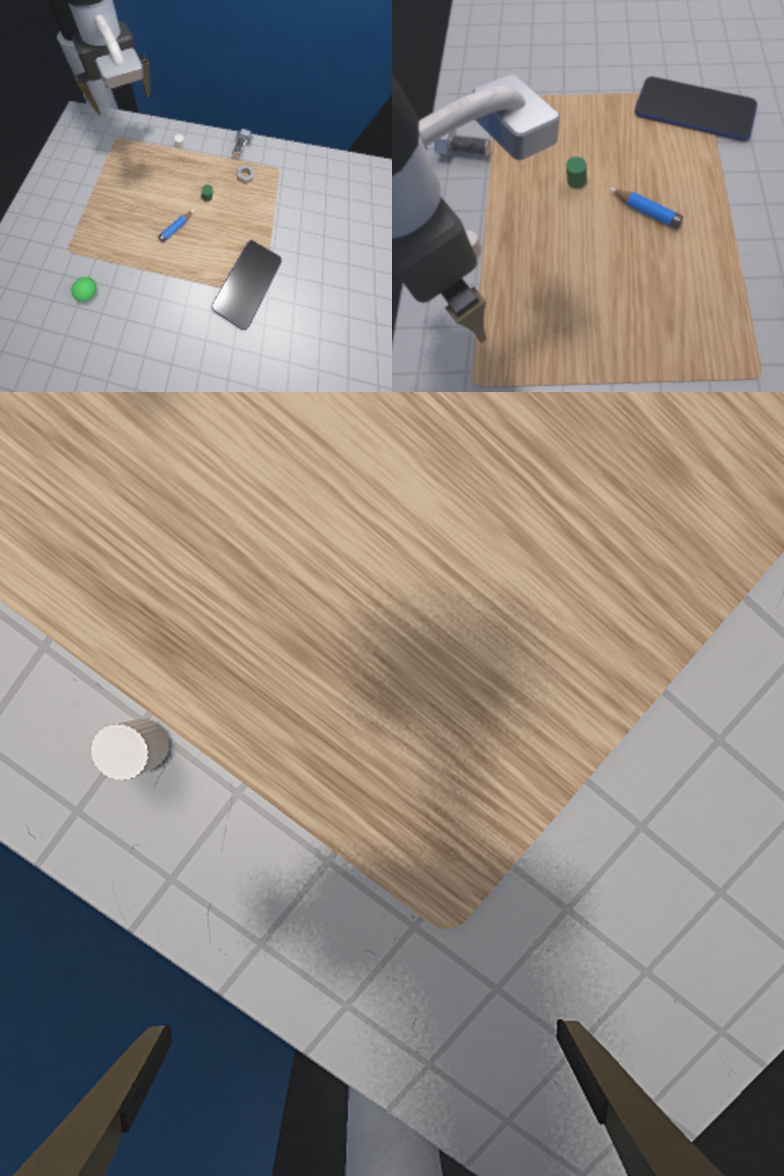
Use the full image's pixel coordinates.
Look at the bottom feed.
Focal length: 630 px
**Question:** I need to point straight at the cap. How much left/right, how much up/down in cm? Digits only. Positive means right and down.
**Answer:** [-8.0, -5.4]

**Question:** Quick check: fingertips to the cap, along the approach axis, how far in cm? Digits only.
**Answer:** 8.3

